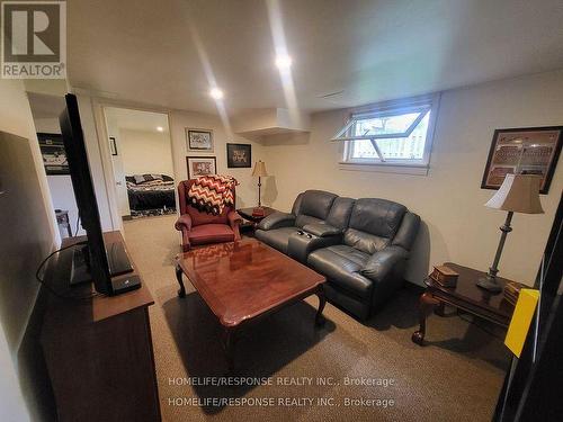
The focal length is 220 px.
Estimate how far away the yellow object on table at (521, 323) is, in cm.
55.2
